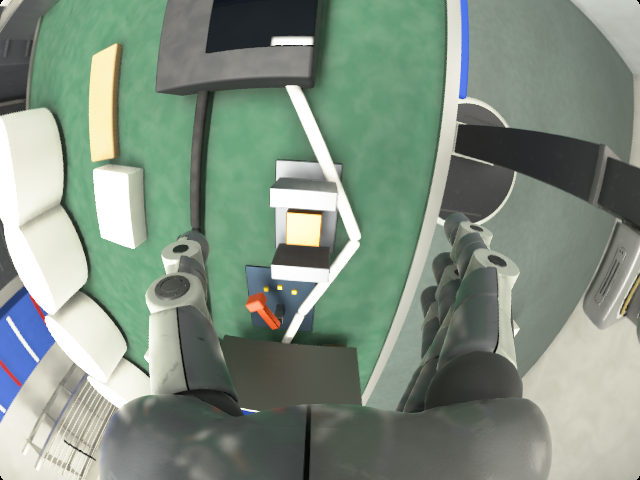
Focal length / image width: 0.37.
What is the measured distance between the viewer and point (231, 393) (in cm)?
6.3

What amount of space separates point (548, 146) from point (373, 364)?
0.78 meters

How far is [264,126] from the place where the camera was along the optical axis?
0.39 meters

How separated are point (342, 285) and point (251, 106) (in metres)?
0.41

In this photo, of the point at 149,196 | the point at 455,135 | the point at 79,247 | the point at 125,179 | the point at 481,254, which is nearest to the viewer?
the point at 481,254

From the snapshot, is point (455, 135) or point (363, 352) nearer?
point (363, 352)

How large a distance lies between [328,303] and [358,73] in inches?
19.26

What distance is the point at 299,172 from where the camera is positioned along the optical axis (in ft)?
1.35

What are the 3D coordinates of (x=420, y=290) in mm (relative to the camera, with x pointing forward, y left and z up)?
(1449, -656, -330)

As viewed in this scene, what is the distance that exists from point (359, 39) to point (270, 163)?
0.28 metres

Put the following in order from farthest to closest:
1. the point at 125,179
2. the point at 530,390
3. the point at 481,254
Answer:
the point at 530,390 > the point at 125,179 > the point at 481,254

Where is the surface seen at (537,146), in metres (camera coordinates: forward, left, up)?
(0.379, -0.528, 0.227)

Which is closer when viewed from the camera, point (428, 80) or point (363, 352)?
point (428, 80)

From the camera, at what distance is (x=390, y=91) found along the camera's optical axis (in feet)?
1.15

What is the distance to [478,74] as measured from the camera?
0.85m

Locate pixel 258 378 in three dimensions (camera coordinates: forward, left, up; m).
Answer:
(0.439, 0.130, -0.294)

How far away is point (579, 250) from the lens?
4.211 feet

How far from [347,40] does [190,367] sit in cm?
46.8

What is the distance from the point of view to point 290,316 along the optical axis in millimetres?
567

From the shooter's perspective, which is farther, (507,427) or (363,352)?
(363,352)

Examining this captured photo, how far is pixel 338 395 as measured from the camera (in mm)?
418

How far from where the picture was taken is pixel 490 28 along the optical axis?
0.70 m

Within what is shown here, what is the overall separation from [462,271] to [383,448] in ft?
0.31
